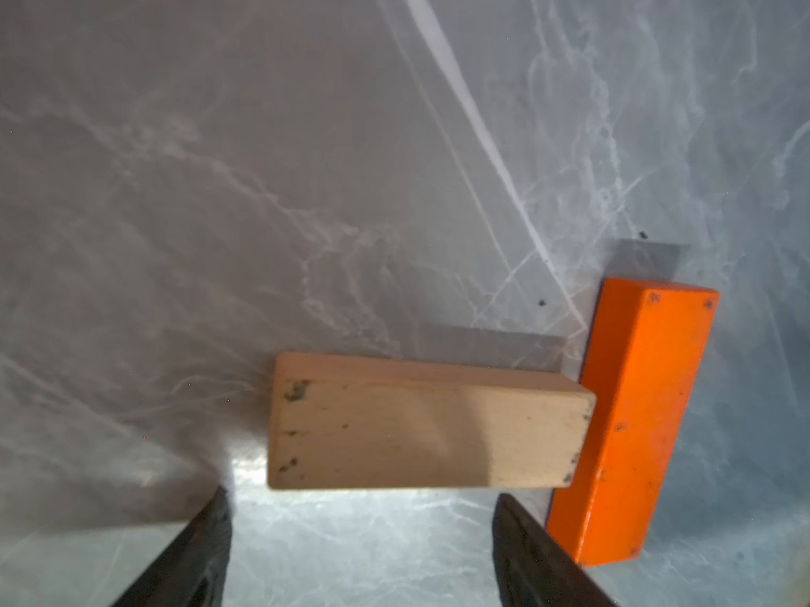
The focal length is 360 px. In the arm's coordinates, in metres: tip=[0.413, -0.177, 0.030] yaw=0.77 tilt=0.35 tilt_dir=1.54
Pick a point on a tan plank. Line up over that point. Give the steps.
Tan plank: at (423, 436)
Spot straight below the gripper: (355, 484)
Offset right in the picture ≈ 0.015 m
Offset up in the picture ≈ 0.021 m
Picture right, in the arm's axes = (cos(yaw), sin(yaw)) = (cos(0.77), sin(0.77)) = (0.718, 0.696)
Picture up, in the arm's axes = (-sin(yaw), cos(yaw)) = (-0.696, 0.718)
Move = offset right * picture right + offset up * picture up = 0.015 * (0.718, 0.696) + 0.021 * (-0.696, 0.718) = (-0.004, 0.026) m
Goal = tip + move = (0.413, -0.177) + (-0.004, 0.026) = (0.409, -0.151) m
Distance to move = sqrt((-0.004)^2 + 0.026^2) = 0.026 m
Lined up already (within 0.02 m)? 0.026 >= 0.02, so no
